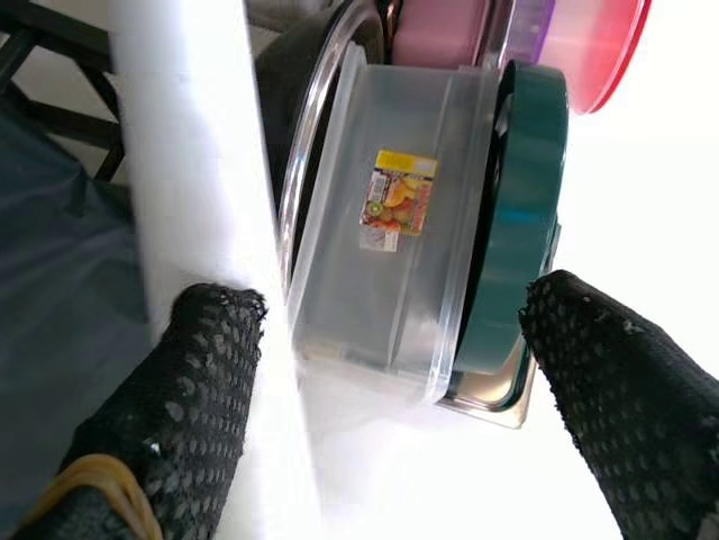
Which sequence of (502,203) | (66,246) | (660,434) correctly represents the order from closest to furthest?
(660,434)
(66,246)
(502,203)

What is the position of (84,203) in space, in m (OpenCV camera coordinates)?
(-0.137, -0.030, 0.225)

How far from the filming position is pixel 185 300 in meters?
0.082

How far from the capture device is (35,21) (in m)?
0.471

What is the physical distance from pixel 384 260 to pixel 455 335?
8.7 cm

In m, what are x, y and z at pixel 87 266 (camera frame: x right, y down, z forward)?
(-0.142, 0.001, 0.236)

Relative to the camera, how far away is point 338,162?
0.416 metres

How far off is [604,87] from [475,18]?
0.258m

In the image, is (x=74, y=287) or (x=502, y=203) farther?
(x=502, y=203)

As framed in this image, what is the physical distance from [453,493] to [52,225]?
529 millimetres

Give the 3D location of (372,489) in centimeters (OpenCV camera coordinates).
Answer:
(1.6, 28.2, 56.6)

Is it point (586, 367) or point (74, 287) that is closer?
point (586, 367)

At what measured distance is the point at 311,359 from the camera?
39.7 centimetres

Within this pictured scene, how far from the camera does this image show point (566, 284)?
0.289 feet

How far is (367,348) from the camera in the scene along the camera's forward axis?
1.265ft

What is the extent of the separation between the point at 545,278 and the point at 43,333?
0.230 metres

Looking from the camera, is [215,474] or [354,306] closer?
[215,474]

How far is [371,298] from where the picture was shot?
0.392m

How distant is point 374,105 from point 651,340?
418 millimetres

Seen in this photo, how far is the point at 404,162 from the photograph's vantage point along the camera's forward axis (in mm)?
421

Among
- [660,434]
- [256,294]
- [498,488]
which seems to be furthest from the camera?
[498,488]

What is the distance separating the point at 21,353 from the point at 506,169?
32.7 cm

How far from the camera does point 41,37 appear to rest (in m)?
0.479
